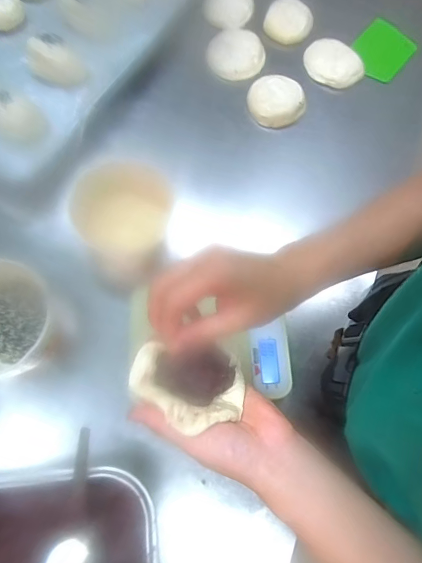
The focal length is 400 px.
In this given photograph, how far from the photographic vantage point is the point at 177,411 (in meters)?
0.301

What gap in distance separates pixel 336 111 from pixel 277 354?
408 millimetres

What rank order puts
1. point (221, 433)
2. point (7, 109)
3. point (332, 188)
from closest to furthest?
1. point (221, 433)
2. point (7, 109)
3. point (332, 188)

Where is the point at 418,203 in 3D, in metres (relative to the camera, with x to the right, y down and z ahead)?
(0.173, -0.065, 0.330)

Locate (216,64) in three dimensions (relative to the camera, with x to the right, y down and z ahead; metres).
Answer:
(0.009, -0.353, 0.641)

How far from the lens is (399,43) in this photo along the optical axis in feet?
2.199

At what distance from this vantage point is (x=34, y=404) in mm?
494

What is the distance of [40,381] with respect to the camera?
0.506 m

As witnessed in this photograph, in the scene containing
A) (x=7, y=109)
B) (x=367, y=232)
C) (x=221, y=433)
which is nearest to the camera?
(x=221, y=433)

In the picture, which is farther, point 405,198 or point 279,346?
point 279,346

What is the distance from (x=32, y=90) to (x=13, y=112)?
99 millimetres

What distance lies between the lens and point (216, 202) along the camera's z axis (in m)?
0.612

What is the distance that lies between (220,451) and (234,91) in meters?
0.547

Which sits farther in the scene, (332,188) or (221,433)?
(332,188)

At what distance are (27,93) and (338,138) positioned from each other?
0.491 metres

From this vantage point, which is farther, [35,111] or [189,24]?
[189,24]

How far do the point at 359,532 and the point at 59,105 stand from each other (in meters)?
0.642

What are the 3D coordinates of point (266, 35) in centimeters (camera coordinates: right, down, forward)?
(9.4, -41.9, 67.4)

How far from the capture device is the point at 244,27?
0.668 m

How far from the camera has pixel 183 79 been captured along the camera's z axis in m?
0.628

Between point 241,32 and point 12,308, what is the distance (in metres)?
0.566

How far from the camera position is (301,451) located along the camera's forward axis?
1.000 ft

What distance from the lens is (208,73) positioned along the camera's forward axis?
2.089 ft
